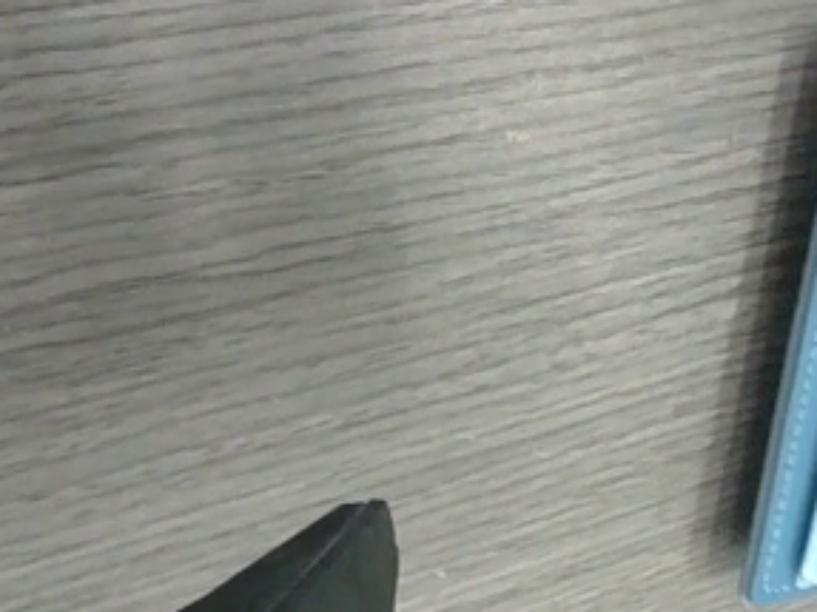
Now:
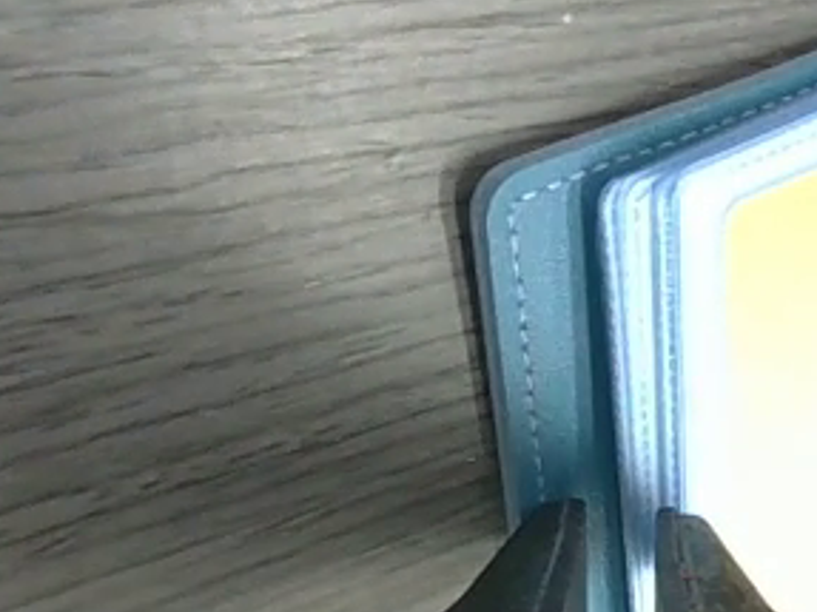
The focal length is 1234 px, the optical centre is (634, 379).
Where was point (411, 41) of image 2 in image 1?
[402, 160]
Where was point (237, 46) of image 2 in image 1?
[285, 173]
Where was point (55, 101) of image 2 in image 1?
[176, 213]
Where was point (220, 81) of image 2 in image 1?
[276, 194]
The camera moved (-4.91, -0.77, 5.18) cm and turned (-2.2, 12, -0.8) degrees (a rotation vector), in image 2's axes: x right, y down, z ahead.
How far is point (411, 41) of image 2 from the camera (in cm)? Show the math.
In image 1: (402, 160)
Lens distortion: small
Without the rotation = (402, 160) rotated by (2.2, -12, 0.8) degrees = (120, 89)
Disparity in x = 120 - 411 = -291 px
Pixels from centre = 120 - 634 = -514 px
Depth = (focal length * move right - pixels from centre * move ahead) / disparity = (1234 * (-4.91) - (-514) * 5.18) / (-291) = (-6058.94 - (-2662.52)) / (-291) = -3396.42 / (-291) = 11.7 cm
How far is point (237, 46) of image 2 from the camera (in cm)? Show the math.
In image 1: (285, 173)
Lens distortion: small
Without the rotation = (285, 173) rotated by (2.2, -12, 0.8) degrees = (-17, 96)
Disparity in x = -17 - 237 = -254 px
Pixels from centre = -17 - 634 = -651 px
Depth = (focal length * move right - pixels from centre * move ahead) / disparity = (1234 * (-4.91) - (-651) * 5.18) / (-254) = (-6058.94 - (-3372.18)) / (-254) = -2686.76 / (-254) = 10.6 cm
